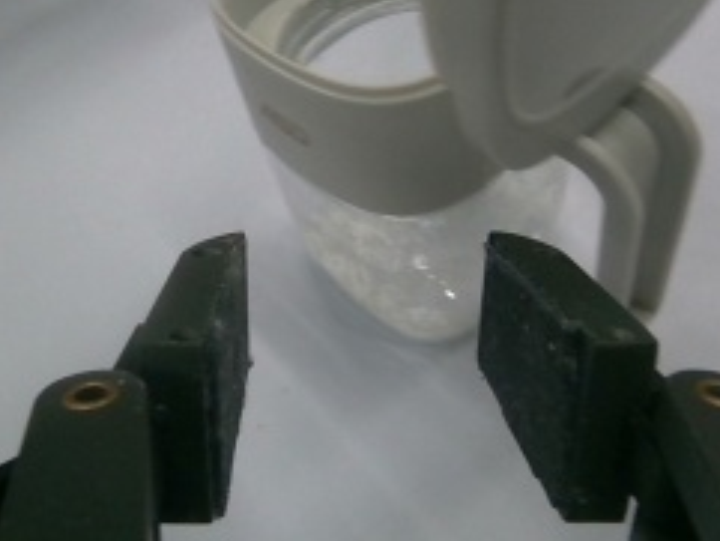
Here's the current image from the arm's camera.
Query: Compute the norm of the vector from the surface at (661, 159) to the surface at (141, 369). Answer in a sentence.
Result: The straight-line distance between the surface at (661, 159) and the surface at (141, 369) is 0.106 m.
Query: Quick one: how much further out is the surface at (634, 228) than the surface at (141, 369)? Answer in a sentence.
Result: Compared with the surface at (141, 369), the surface at (634, 228) is farther from the lens by 0.058 m.
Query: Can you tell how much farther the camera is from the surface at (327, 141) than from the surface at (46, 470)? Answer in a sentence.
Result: Relative to the surface at (46, 470), the surface at (327, 141) is further back by 0.081 m.
